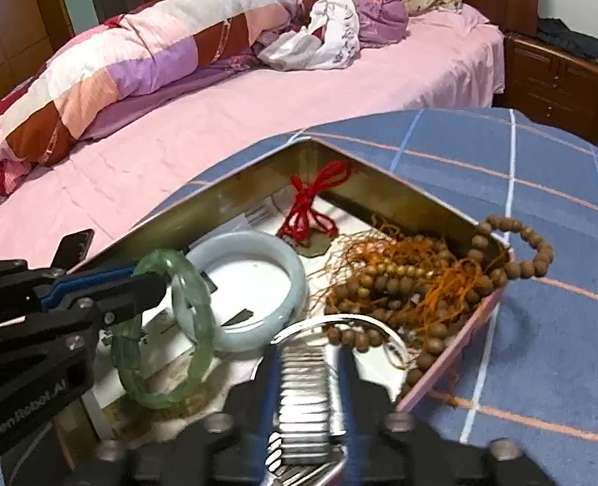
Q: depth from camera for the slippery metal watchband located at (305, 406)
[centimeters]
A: Around 9.3 centimeters
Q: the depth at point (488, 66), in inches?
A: Around 42.3 inches
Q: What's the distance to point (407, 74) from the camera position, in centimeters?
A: Around 80.8 centimeters
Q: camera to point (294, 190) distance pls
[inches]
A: Around 9.3 inches
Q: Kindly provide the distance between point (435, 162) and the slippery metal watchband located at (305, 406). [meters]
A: Around 0.219 meters
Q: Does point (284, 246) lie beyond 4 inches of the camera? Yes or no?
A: Yes
